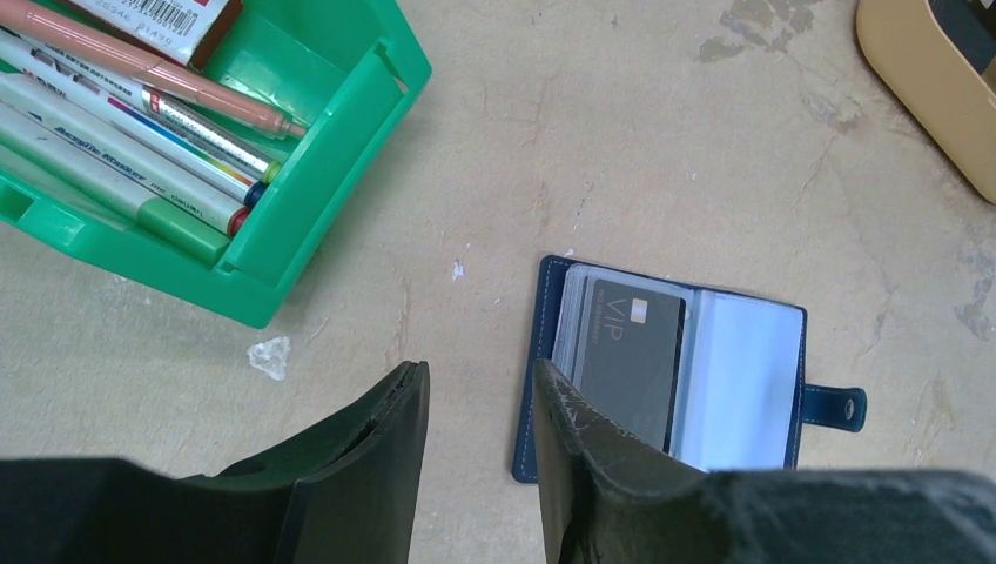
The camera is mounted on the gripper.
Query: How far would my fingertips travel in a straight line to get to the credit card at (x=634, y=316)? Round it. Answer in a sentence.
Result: The separation between the fingertips and the credit card at (x=634, y=316) measures 11 cm.
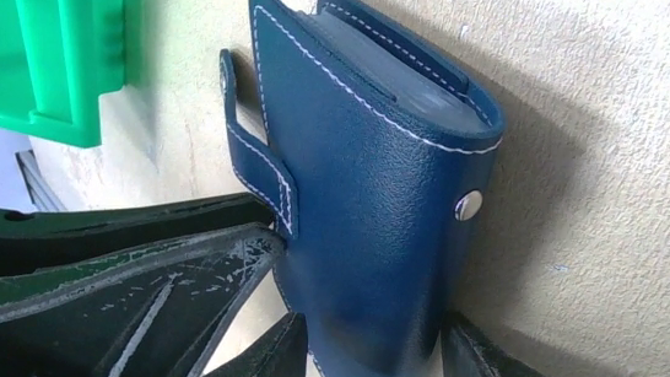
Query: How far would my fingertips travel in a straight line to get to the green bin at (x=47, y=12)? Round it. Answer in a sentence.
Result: The separation between the fingertips and the green bin at (x=47, y=12) measures 18 cm.
